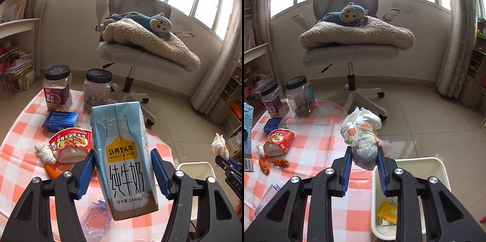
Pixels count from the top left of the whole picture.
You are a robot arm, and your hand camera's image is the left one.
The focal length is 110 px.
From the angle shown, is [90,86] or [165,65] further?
[165,65]

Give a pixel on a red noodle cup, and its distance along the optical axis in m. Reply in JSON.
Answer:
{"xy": [71, 145], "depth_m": 0.262}

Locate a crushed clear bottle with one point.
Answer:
[96,214]

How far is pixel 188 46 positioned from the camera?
3.068ft

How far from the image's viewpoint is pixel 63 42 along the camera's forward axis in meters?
0.889

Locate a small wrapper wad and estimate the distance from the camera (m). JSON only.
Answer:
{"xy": [45, 154], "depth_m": 0.254}

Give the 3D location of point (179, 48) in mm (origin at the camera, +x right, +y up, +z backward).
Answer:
(282, 358, -421)

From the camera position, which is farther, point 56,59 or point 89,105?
point 56,59

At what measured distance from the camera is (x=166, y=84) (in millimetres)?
1308

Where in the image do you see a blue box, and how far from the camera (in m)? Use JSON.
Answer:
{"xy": [62, 121], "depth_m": 0.328}

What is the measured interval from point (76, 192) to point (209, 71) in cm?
156.5

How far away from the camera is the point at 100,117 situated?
108 millimetres

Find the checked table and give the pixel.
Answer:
(14,179)

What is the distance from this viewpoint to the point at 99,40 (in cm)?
66.1

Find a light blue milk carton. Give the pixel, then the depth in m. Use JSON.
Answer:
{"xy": [124, 154], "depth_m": 0.099}

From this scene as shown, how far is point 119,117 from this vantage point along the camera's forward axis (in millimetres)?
108

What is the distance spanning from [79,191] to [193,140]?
1.080 meters

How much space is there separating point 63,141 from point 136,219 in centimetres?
28.4

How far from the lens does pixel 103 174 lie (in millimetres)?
93

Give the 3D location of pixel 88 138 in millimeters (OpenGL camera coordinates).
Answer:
(-92, -51, -317)

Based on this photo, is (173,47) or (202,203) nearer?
(202,203)

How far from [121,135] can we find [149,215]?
0.275m

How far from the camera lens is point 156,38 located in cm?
38.3
